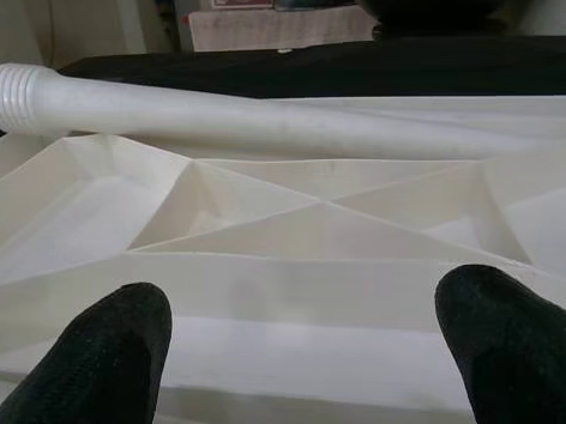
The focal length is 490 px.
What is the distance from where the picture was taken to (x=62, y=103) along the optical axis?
34.9 centimetres

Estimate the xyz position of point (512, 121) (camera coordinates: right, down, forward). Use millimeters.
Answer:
(146, -57, 323)

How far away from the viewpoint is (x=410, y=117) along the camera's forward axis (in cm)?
32.5

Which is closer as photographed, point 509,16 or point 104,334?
point 104,334

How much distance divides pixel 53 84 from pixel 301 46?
36.70 inches

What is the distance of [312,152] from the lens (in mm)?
318

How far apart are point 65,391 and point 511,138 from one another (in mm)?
294

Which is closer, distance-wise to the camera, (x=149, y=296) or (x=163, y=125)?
(x=149, y=296)

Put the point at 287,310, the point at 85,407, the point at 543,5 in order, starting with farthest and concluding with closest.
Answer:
the point at 543,5
the point at 287,310
the point at 85,407

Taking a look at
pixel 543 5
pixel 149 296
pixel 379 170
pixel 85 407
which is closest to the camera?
pixel 85 407

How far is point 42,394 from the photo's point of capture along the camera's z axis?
6.2 cm

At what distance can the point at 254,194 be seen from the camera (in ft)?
0.90

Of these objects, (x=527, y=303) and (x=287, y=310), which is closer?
(x=527, y=303)

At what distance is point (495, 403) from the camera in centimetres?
8.0

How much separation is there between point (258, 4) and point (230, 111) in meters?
0.97

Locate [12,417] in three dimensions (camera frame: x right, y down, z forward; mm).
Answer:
(-34, 26, 59)

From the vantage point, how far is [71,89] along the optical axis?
352 millimetres

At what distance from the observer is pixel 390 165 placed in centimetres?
28.7

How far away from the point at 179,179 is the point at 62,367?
0.741 ft

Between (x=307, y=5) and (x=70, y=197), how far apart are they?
98.0cm

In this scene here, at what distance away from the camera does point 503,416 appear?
77 mm

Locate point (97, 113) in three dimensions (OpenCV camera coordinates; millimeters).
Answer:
(-131, -69, 347)

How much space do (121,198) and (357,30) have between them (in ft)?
3.22
